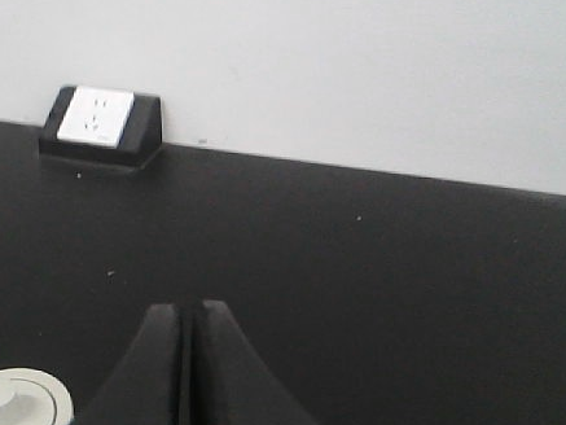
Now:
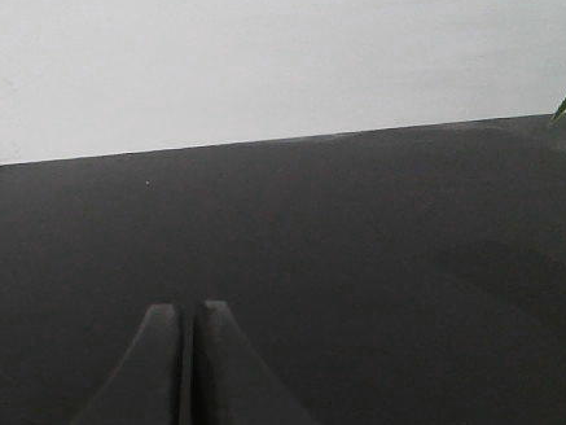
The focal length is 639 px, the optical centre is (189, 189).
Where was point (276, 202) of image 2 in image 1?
[504, 290]
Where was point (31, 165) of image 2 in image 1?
[237, 155]
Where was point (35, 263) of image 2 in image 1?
[234, 300]
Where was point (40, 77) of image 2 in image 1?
[267, 71]
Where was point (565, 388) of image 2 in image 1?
out of view
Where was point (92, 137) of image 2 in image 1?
[305, 140]
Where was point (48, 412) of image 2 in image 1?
out of view
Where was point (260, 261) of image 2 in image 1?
[479, 377]
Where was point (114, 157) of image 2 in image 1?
[323, 166]
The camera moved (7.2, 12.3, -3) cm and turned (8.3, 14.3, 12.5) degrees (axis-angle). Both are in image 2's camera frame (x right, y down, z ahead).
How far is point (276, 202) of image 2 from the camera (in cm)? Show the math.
Match in image 1: (504, 290)
Lens distortion: small
Without the rotation = (504, 290) rotated by (-8.3, -14.3, -12.5) degrees = (353, 323)
Parallax in y = 323 − 202 = 121 px
Pixels from centre = 323 − 189 = 134 px
Depth = (focal length × move down − pixels from centre × move ahead) / parallax = (639 × 12.3 − 134 × (-3)) / 121 = (7859.7 − (-402)) / 121 = 8261.7 / 121 = 68.3 cm
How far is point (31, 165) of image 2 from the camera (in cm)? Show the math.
Match in image 1: (237, 155)
Lens distortion: small
Without the rotation = (237, 155) rotated by (-8.3, -14.3, -12.5) degrees = (79, 256)
Parallax in y = 256 − 165 = 91 px
Pixels from centre = 256 − 189 = 67 px
Depth = (focal length × move down − pixels from centre × move ahead) / parallax = (639 × 12.3 − 67 × (-3)) / 91 = (7859.7 − (-201)) / 91 = 8060.7 / 91 = 88.6 cm
